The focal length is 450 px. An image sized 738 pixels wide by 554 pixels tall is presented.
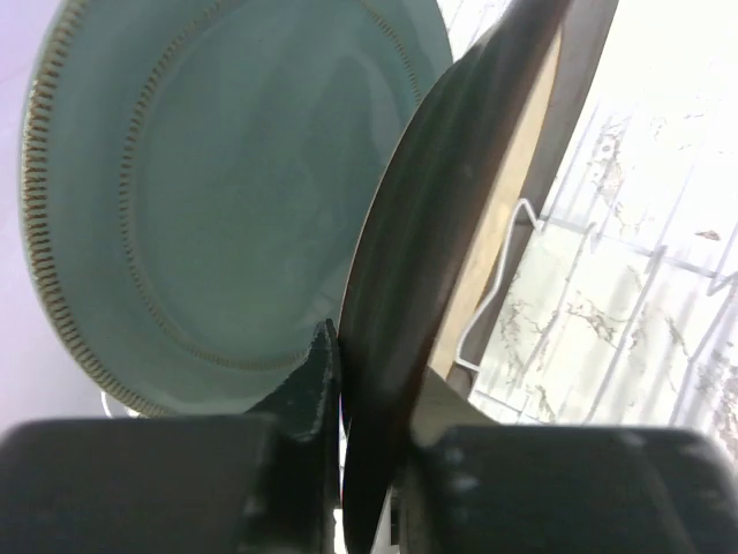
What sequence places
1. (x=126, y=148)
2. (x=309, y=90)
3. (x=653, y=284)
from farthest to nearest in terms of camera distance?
(x=653, y=284) > (x=309, y=90) > (x=126, y=148)

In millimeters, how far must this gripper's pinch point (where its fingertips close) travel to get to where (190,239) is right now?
75

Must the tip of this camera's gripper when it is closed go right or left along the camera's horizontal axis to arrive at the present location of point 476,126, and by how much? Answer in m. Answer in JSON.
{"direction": "right", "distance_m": 0.020}

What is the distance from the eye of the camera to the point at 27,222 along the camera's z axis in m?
0.12

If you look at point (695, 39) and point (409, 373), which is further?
point (695, 39)

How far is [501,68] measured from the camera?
0.260 ft

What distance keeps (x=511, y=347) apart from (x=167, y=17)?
0.786 feet

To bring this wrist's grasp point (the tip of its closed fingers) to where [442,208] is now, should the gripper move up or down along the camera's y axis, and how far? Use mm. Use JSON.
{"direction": "up", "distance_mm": 31}

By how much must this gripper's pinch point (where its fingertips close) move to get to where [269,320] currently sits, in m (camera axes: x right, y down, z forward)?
(-0.044, -0.001, 0.043)

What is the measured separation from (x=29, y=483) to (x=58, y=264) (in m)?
0.12

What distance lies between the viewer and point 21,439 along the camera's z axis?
0.03 metres

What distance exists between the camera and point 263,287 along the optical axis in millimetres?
188

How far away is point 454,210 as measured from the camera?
82mm

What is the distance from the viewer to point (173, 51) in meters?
0.14

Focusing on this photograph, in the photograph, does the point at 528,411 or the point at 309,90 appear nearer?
the point at 309,90

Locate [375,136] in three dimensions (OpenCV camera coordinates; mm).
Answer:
(0, -61, 195)

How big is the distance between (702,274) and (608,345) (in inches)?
2.63

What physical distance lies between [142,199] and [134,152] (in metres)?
0.01

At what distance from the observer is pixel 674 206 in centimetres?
26.7

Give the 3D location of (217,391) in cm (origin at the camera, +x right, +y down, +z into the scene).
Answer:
(-6.4, 4.6, 18.3)

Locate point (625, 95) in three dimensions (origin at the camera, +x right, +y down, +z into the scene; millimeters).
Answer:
(159, -117, 285)

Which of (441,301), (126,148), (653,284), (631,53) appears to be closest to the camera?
(441,301)

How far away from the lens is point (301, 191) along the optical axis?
0.18 meters

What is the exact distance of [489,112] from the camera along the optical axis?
0.261ft

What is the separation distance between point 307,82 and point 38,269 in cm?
10.9

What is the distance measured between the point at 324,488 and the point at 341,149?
0.469ft
